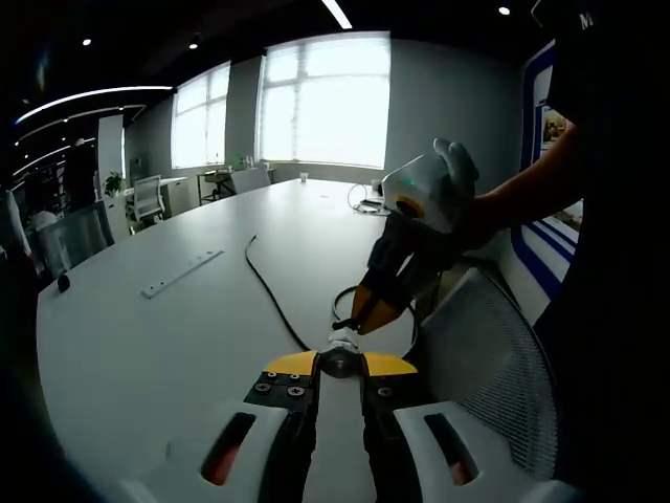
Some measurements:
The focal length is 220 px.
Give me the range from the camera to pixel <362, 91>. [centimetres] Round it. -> approx. 208cm
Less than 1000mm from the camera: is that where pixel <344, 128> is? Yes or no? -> no
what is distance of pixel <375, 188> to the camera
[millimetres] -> approx. 1750mm
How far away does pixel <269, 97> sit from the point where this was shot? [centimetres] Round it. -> approx. 246cm
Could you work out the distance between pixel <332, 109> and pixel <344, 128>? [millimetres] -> approx. 306mm
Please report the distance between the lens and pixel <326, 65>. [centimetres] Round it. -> approx. 205cm
